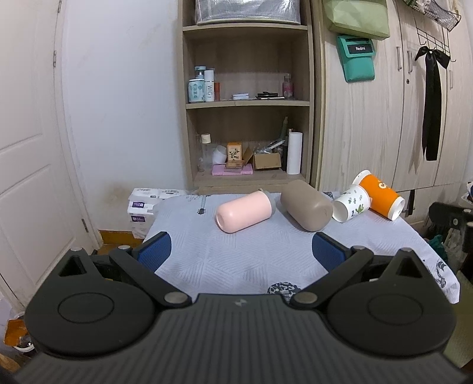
Seen in the photo, is the orange cup at (386, 201) positioned left or right of the pink cup at (235, 215)?

right

The gripper's maximum opening is 3 cm. Is the pink cup at (235, 215) too wide to go between the fingers?

yes

